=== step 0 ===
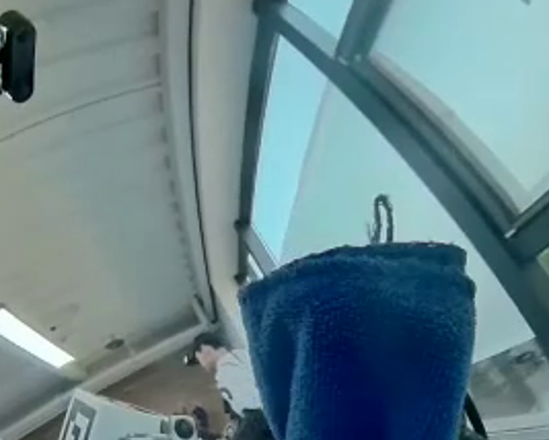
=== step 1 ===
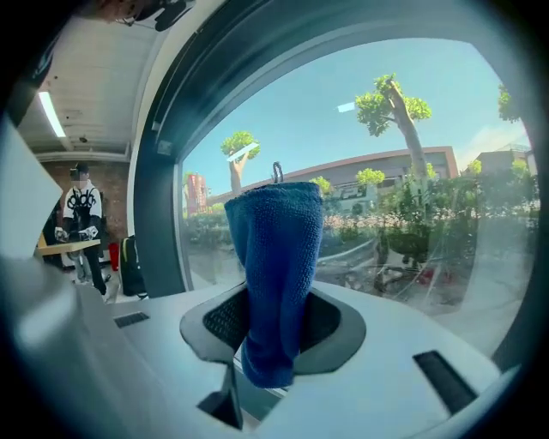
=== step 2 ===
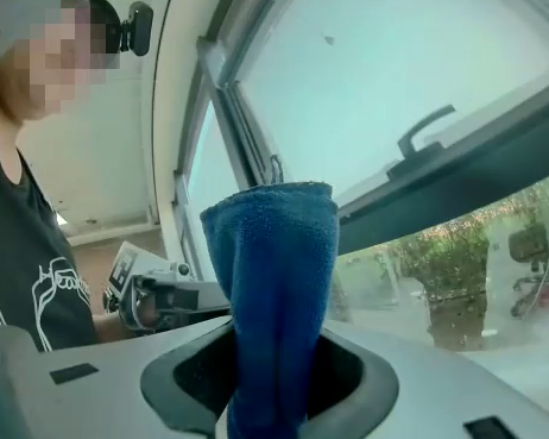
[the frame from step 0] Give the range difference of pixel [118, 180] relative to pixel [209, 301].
-1.41 metres
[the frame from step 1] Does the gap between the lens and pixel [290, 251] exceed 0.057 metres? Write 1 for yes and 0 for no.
1
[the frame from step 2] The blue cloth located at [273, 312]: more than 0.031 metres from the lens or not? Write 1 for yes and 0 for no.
1
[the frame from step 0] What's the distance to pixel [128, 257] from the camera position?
2.88 metres
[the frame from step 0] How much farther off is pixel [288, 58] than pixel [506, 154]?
0.88 metres
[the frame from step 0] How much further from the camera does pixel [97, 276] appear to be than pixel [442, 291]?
2.75 metres
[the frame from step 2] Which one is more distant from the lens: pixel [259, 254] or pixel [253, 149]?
pixel [253, 149]
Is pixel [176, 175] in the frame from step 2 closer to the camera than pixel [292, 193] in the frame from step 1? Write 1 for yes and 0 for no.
0
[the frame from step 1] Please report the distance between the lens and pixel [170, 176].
0.33 metres
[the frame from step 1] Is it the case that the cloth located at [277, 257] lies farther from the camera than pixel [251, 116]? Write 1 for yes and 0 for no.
0
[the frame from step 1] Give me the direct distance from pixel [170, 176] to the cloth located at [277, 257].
0.44 metres
